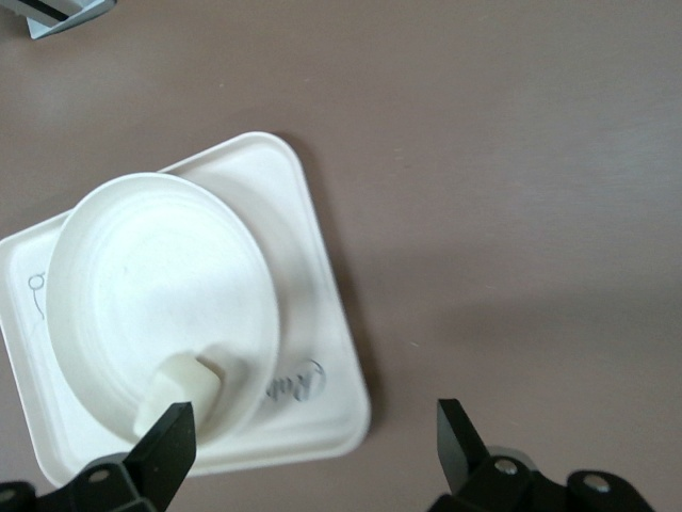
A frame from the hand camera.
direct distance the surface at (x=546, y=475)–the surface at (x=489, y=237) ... 146 millimetres
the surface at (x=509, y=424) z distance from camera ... 248 millimetres
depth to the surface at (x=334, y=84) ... 263 millimetres
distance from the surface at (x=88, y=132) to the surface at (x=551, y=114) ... 328 millimetres
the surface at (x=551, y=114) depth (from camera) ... 230 millimetres
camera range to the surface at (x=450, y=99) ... 244 millimetres
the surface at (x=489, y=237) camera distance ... 244 millimetres
